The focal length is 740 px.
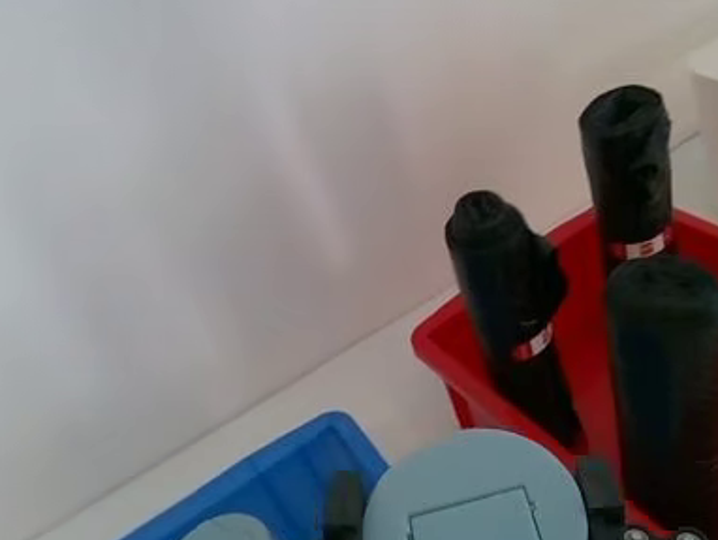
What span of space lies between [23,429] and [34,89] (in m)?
0.19

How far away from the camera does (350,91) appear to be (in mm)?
448

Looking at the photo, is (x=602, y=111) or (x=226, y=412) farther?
(x=226, y=412)

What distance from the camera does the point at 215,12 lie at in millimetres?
396

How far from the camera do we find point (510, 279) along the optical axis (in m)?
0.32

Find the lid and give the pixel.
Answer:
[476,539]

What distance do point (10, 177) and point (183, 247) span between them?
9.7cm

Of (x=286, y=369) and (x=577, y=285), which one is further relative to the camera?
(x=286, y=369)

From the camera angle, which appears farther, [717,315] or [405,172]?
[405,172]

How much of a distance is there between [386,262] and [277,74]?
15.2 centimetres

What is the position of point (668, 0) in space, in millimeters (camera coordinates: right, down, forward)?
(233, -203, 531)

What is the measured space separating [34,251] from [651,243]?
12.65 inches

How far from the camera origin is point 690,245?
0.41 metres

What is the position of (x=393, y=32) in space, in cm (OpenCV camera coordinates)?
(2.1, -14.3, 44.5)

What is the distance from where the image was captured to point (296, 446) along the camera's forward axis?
0.38 metres

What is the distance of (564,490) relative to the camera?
6.40 inches

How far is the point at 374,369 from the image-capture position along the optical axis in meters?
0.51

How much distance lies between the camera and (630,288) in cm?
24.7
